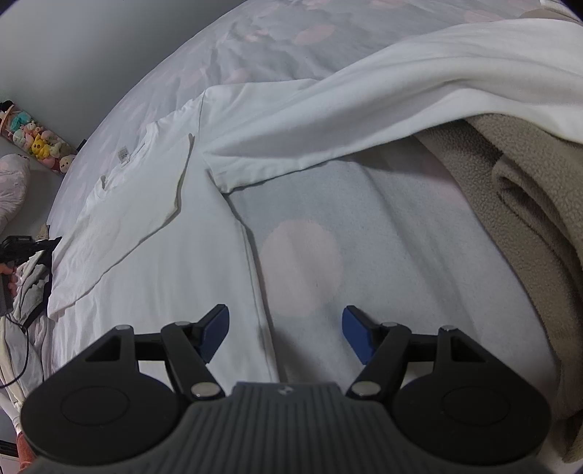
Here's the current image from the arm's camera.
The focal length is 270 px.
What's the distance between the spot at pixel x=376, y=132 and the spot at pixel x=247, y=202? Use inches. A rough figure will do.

5

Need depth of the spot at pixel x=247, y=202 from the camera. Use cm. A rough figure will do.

23

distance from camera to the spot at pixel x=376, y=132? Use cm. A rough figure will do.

15

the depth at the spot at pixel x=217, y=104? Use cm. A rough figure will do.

33

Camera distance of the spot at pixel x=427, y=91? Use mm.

112

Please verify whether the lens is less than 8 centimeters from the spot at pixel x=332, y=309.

No.

